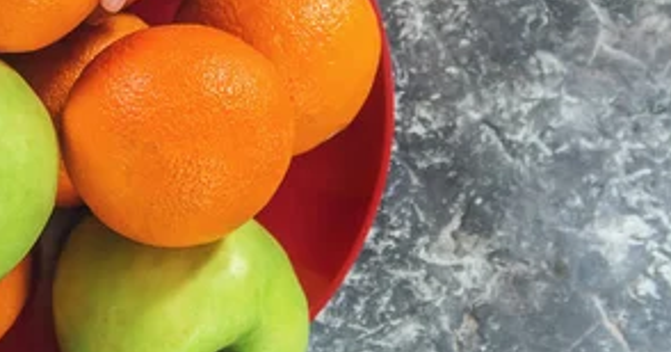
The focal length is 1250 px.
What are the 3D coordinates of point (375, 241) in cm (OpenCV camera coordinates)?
(3, 4, 81)

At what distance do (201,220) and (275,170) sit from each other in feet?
0.13

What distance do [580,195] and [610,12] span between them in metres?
0.12

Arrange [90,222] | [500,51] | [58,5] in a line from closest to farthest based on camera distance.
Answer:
[58,5]
[90,222]
[500,51]

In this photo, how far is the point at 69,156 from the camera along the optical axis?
1.91 ft

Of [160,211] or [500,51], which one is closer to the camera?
[160,211]

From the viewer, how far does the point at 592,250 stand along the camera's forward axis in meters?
0.82

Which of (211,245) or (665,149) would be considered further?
(665,149)

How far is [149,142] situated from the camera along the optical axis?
0.55 m

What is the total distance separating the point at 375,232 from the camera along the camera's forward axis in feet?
2.66

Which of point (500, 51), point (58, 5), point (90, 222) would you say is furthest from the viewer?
point (500, 51)

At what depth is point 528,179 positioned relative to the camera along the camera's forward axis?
0.81m

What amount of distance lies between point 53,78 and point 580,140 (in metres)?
0.36

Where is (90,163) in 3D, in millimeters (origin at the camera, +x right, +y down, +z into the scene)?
(-111, -6, 566)

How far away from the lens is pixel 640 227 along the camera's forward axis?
2.68 ft

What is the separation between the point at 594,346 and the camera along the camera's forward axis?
0.82 metres

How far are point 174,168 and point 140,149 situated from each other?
0.02 m

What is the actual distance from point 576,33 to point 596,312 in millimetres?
182

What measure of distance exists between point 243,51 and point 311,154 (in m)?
0.19

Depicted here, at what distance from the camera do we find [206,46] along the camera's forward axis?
0.56 meters

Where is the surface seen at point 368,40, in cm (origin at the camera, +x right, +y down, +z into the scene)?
(2, -7, 64)

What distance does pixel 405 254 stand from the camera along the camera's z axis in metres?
0.81
